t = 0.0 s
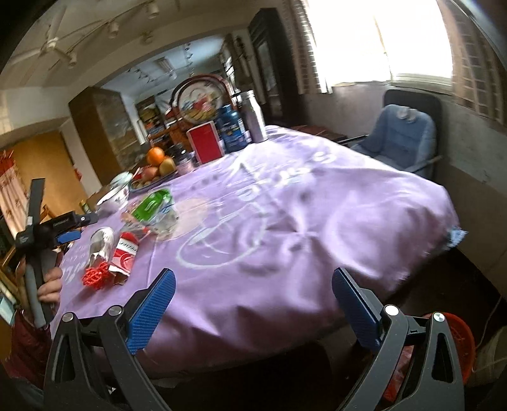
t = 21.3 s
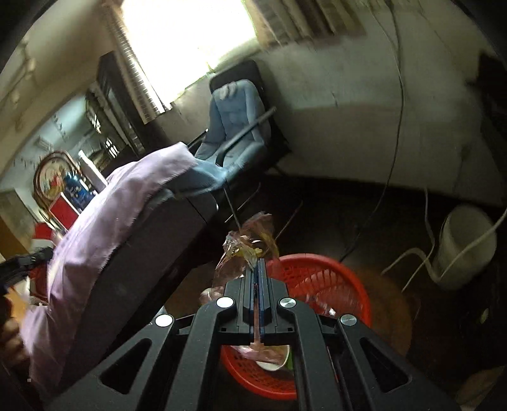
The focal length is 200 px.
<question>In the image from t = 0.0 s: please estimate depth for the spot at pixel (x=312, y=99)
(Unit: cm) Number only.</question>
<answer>155.2</answer>
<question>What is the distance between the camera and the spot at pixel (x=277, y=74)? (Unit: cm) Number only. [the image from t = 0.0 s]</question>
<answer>153.3</answer>
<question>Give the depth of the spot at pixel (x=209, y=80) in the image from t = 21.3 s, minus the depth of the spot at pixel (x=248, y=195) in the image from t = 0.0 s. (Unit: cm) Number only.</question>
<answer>57.8</answer>
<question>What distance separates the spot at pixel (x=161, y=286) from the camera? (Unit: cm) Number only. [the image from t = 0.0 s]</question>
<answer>9.3</answer>
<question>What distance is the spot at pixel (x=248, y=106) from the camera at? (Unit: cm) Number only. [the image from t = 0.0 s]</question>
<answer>66.6</answer>
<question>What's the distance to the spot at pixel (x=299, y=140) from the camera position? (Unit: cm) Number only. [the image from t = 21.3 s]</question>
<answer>98.7</answer>
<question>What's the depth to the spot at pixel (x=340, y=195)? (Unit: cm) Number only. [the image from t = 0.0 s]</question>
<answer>29.3</answer>
